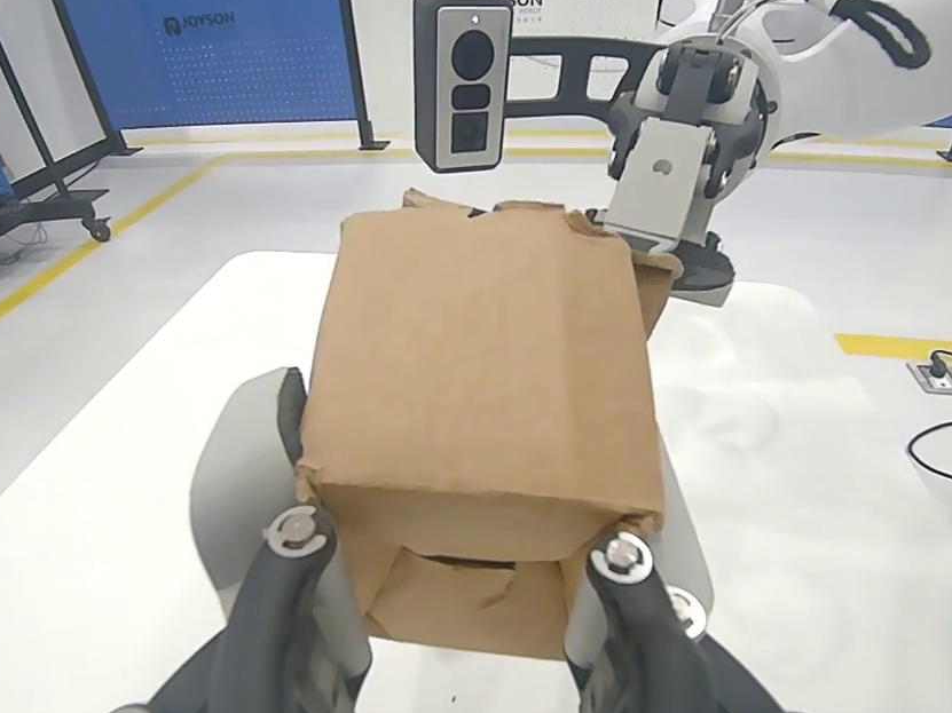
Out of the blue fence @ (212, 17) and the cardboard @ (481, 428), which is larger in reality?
the blue fence
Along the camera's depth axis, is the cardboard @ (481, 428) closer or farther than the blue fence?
closer
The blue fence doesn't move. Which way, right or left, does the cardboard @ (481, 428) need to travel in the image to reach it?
left
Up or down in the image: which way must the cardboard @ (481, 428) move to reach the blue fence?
up
